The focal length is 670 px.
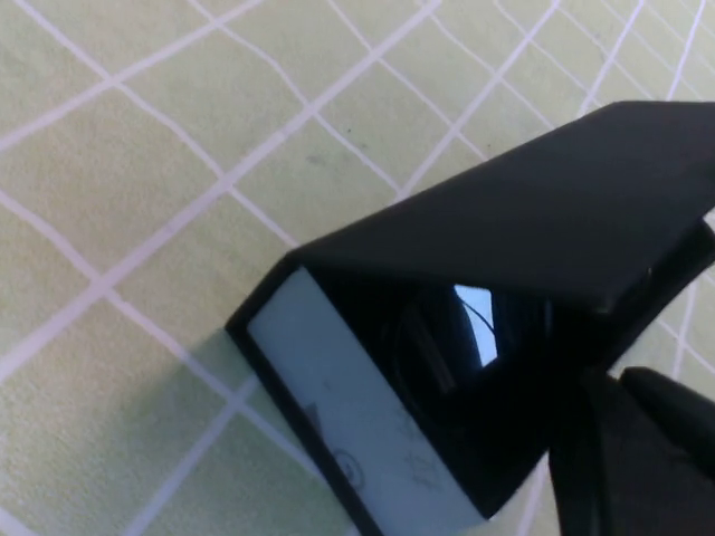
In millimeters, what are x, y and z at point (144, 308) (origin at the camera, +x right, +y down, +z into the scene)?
(-48, 7, 155)

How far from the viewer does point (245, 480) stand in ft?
0.482

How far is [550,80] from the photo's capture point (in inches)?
12.02

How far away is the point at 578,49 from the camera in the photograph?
0.337 meters

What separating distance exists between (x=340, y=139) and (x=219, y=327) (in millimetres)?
84

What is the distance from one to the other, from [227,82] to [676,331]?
0.196 m

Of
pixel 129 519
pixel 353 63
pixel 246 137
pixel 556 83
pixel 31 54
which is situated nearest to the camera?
pixel 129 519

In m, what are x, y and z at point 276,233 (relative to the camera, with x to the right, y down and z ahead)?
(-0.021, -0.012, 0.185)

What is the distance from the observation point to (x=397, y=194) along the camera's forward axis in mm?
218

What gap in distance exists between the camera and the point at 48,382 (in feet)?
0.449

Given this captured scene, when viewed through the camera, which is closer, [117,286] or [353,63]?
[117,286]

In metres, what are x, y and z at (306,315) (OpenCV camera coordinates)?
(-0.010, 0.008, 0.142)

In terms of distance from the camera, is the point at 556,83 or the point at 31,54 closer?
the point at 31,54

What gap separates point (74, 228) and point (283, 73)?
9.2cm

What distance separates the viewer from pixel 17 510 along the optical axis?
124mm

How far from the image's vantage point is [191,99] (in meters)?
0.192

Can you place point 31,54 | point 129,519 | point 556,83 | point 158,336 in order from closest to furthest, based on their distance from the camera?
1. point 129,519
2. point 158,336
3. point 31,54
4. point 556,83

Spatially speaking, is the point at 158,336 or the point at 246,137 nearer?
the point at 158,336

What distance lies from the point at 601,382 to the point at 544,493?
0.325 ft

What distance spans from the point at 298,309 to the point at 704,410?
0.078 metres

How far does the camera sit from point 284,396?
15.5 centimetres

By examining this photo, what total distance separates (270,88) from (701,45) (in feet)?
1.159

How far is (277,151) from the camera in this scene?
7.86 inches
